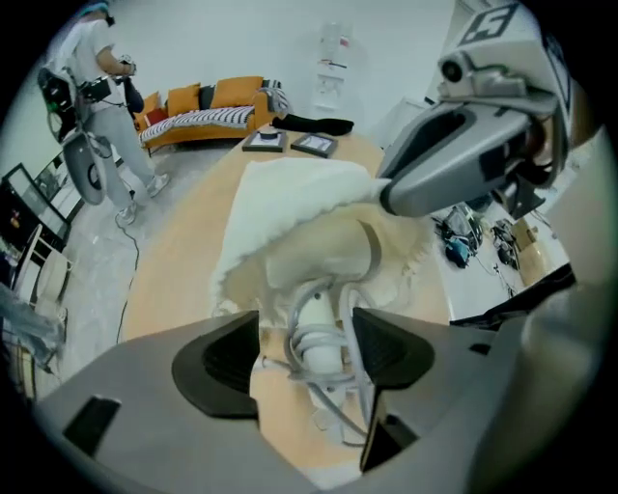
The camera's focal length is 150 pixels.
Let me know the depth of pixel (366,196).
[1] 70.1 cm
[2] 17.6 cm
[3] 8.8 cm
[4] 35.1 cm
3
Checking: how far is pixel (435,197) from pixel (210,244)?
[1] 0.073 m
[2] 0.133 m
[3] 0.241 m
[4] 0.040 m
3
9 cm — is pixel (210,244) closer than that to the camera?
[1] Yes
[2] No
2
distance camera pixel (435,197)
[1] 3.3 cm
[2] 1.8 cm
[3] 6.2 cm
3
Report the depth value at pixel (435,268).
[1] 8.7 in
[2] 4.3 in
1
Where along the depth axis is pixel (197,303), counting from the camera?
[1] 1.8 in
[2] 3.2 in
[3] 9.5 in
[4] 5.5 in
4
